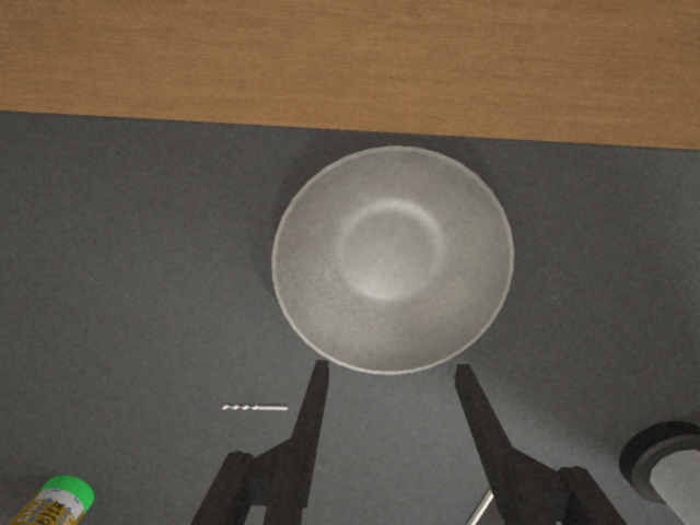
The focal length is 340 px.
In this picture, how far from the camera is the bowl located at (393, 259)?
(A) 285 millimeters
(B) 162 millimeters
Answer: A
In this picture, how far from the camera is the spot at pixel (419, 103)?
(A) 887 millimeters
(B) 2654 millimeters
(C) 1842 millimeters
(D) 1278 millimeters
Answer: A
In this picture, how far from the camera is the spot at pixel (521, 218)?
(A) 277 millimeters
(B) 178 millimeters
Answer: A
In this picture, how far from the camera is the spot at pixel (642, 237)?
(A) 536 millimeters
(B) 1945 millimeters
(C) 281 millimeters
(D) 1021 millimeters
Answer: C
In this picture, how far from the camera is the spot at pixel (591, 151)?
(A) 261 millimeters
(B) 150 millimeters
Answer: A
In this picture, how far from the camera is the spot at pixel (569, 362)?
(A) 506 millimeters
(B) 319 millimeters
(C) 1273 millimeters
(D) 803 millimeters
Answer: B
